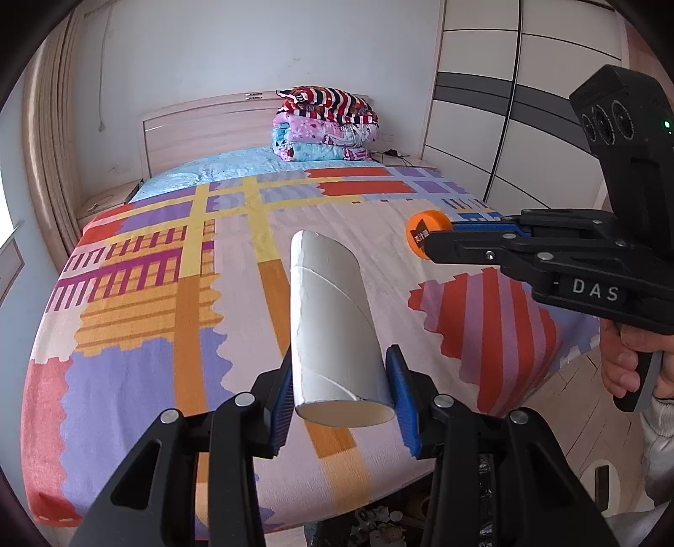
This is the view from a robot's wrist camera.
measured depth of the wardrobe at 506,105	124.4 centimetres.
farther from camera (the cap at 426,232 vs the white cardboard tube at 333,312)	The cap.
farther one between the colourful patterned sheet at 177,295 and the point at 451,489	The colourful patterned sheet at 177,295.
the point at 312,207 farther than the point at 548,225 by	24.2 centimetres.
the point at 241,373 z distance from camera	17.0 centimetres.
